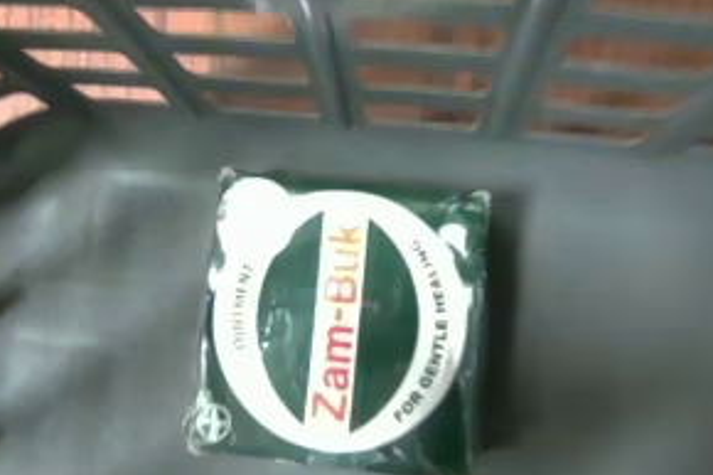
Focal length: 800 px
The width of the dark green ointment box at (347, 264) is 6 cm.
